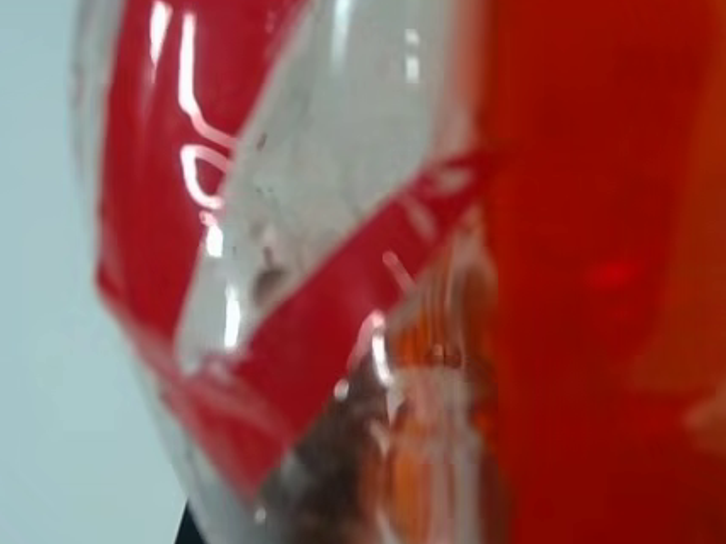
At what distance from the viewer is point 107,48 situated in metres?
0.212

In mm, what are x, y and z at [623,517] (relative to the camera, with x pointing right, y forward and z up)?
(24, 63, -23)

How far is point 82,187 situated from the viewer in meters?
0.227

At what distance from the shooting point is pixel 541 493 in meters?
0.063

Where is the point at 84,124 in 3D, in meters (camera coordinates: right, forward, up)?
(-0.092, 0.221, 0.049)

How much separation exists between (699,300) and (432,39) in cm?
11.6

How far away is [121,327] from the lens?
0.237 m

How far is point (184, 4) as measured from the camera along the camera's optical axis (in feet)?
0.701

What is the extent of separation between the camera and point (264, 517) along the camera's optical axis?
0.058 m

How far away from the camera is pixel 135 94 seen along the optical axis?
21.0cm

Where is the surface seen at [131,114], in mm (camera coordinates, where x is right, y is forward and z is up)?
(-72, 210, 49)

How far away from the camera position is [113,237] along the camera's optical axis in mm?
216

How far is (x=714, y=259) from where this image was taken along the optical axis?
0.672 feet
